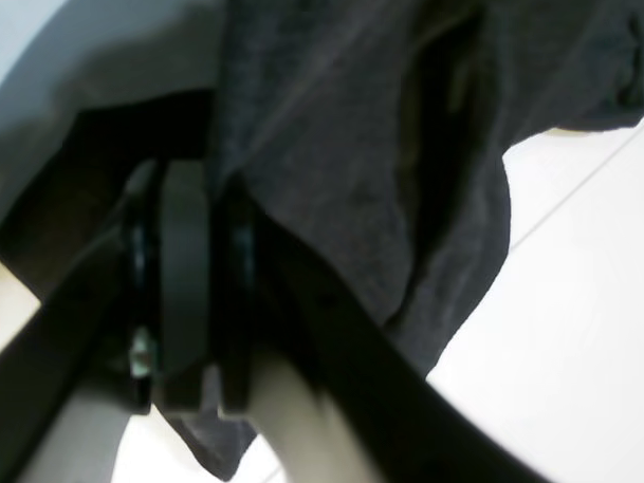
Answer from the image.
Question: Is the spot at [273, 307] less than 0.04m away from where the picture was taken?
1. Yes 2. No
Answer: 2

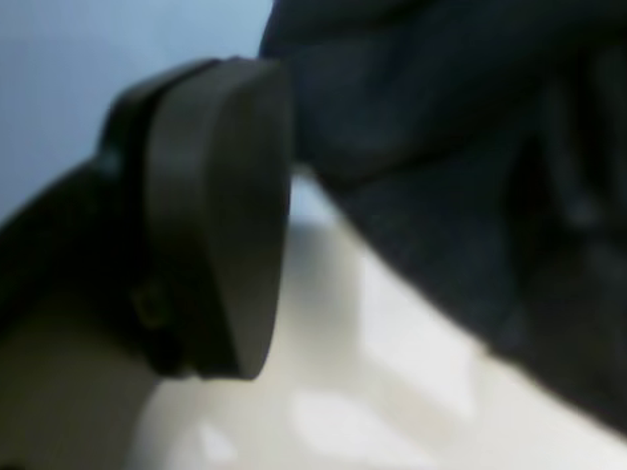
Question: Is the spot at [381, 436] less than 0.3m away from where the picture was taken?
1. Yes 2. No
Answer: 1

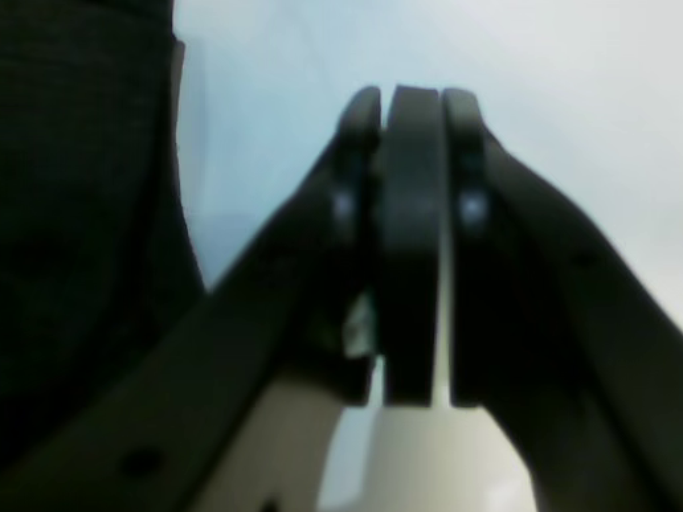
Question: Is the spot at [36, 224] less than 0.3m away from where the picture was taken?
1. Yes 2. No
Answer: 1

